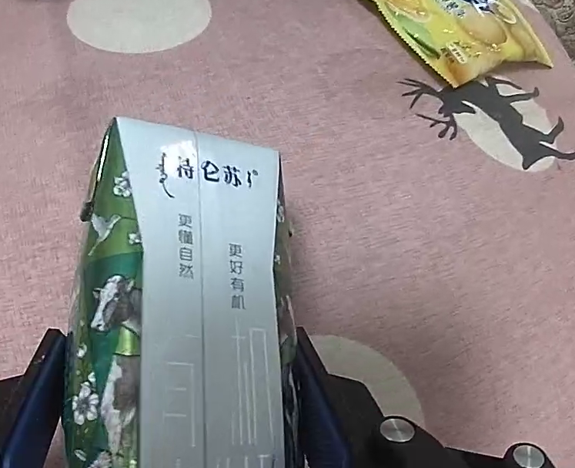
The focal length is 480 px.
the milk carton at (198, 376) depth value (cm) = 9
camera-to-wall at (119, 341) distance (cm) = Not found.
